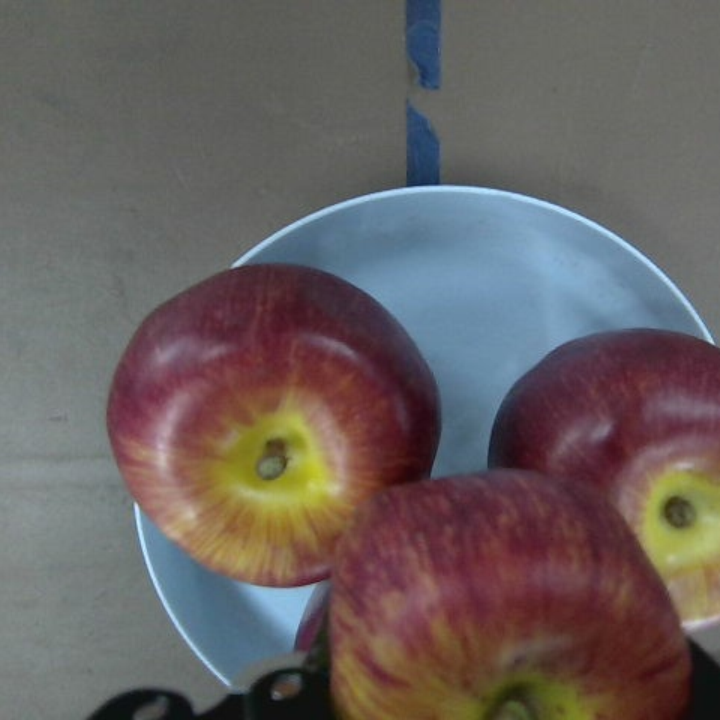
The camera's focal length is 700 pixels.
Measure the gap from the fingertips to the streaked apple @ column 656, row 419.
approximately 5.9 centimetres
